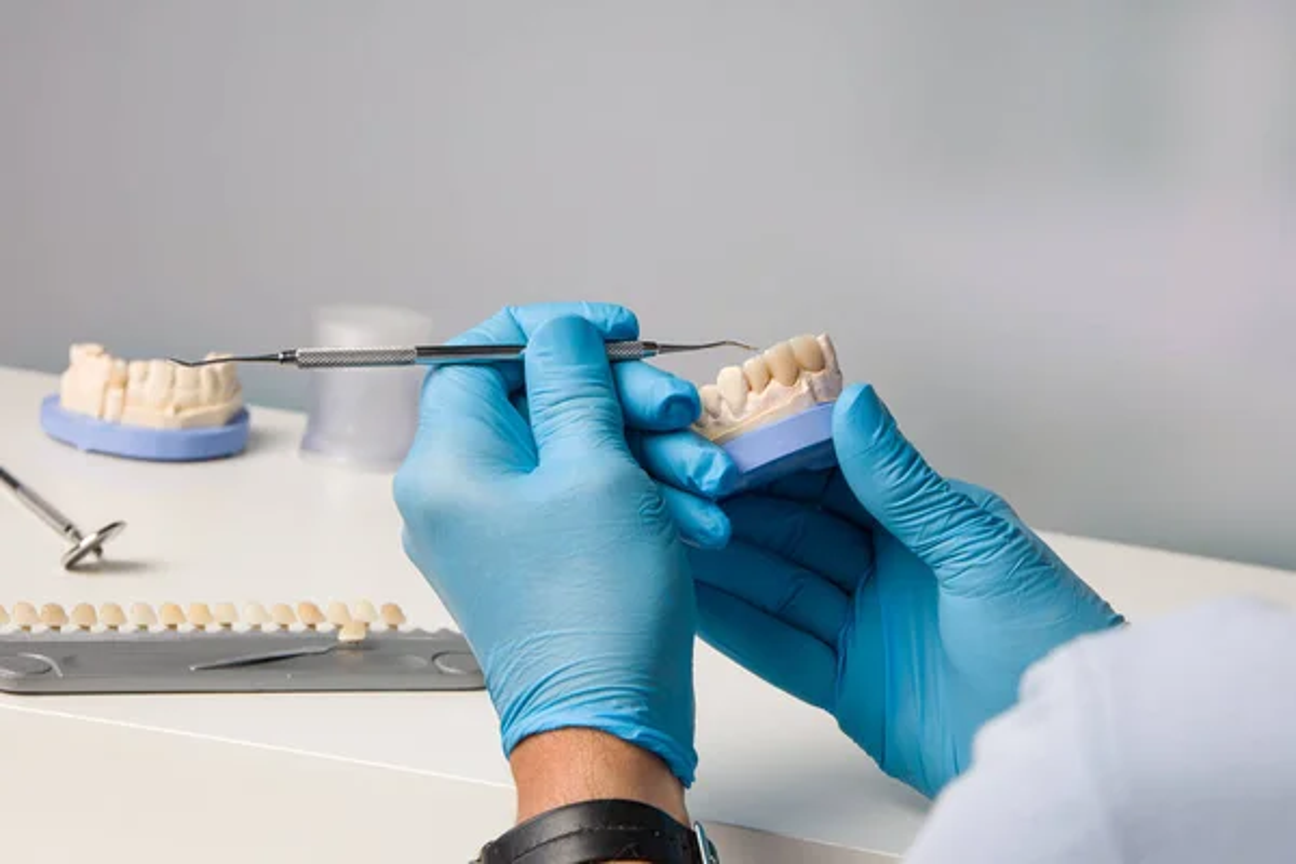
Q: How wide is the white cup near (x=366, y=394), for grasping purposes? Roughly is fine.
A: 4 cm
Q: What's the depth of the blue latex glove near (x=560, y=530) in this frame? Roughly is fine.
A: 70 cm
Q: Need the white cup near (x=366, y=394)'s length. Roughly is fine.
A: 6 cm
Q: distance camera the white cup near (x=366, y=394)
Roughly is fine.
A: 98 cm
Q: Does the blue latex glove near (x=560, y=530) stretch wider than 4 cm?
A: yes
